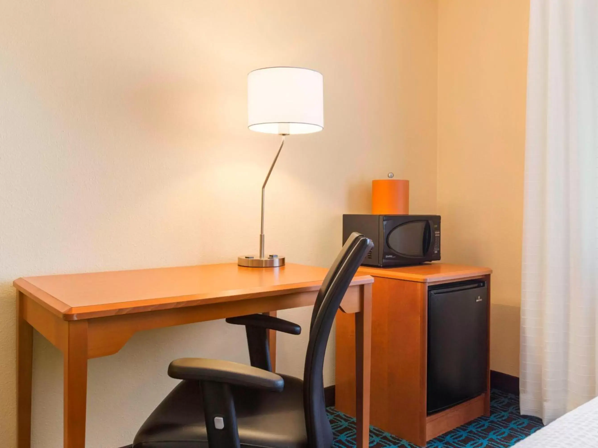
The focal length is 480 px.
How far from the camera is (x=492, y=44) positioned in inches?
106

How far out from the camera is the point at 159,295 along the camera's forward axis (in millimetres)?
1360

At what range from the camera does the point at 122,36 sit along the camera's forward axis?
1.89m

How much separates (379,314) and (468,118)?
4.45 feet

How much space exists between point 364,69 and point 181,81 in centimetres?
107

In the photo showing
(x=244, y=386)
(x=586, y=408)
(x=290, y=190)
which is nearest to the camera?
(x=586, y=408)

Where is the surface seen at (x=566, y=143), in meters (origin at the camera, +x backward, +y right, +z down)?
(-2.16, 1.21, -0.37)

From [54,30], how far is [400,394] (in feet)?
6.52

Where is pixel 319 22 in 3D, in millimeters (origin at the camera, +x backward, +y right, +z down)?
(-2441, 106, -1019)

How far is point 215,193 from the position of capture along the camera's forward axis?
2123 mm

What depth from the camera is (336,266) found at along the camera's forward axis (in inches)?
51.5

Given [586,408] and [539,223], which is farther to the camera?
[539,223]

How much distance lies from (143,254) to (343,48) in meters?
1.48

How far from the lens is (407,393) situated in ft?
6.85

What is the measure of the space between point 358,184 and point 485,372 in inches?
45.0

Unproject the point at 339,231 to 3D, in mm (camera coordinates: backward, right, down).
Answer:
(-2557, 216, 42)

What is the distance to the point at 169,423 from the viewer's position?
4.04 feet

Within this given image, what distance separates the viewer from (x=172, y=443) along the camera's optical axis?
117cm

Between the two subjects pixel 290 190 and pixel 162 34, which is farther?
pixel 290 190

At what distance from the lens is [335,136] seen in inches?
99.0

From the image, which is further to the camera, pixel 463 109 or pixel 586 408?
pixel 463 109

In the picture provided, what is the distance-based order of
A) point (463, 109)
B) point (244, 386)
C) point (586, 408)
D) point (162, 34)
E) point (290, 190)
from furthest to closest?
point (463, 109)
point (290, 190)
point (162, 34)
point (244, 386)
point (586, 408)

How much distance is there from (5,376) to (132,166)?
857 mm
